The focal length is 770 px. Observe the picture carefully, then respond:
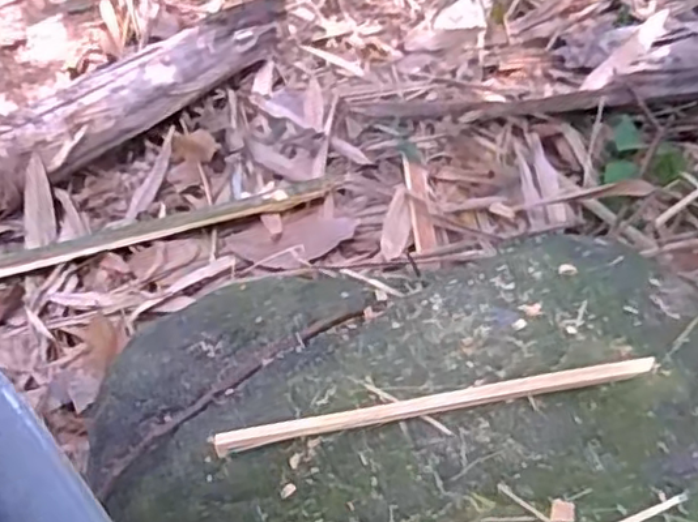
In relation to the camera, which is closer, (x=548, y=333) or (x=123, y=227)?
(x=548, y=333)

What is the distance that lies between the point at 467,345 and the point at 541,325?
4.4 cm

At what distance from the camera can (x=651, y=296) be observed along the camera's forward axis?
17.98 inches

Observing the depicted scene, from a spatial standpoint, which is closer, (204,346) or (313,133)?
(204,346)

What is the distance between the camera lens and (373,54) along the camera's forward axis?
1.130 metres

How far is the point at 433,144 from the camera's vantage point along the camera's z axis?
0.941 m

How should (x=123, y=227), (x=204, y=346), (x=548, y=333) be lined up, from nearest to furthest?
(x=548, y=333) < (x=204, y=346) < (x=123, y=227)

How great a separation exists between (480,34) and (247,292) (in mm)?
703

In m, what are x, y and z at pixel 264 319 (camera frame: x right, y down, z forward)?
(-0.056, 0.039, 0.497)

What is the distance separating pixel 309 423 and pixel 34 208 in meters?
0.624

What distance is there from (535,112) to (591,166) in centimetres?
9.7

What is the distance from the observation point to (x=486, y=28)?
1.115 metres

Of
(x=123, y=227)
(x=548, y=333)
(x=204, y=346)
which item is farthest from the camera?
(x=123, y=227)

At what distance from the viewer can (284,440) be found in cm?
39.7

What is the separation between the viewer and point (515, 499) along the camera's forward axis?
14.32 inches

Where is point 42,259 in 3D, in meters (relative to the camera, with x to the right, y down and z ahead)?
(-0.338, -0.001, 0.823)

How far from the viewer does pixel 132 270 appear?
32.45 inches

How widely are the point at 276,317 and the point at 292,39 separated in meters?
0.743

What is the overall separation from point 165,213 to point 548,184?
17.55 inches

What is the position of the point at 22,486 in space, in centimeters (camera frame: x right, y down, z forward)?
(-8.9, 6.1, 19.5)

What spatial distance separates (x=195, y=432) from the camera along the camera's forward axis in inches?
17.03

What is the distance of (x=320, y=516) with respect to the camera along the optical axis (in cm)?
38.4
